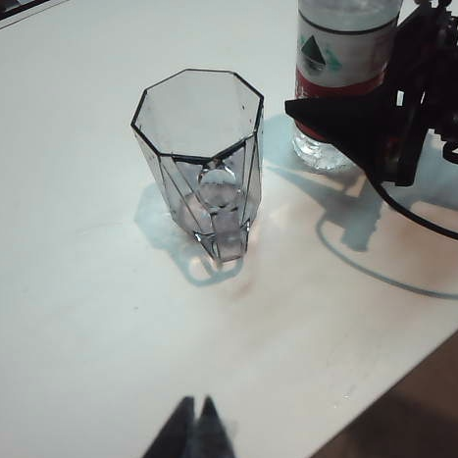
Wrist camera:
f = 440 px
Prompt: If the mug rolls and bumps the bottle at pixel 343,70, does the bottle at pixel 343,70 get pushed left or right as the camera sees it? Return JSON.
Response: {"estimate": "right"}

Prompt: Which way in the image should the mug be dragged so it ends up nearer the bottle at pixel 343,70, right or left? Return JSON.
Response: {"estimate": "right"}

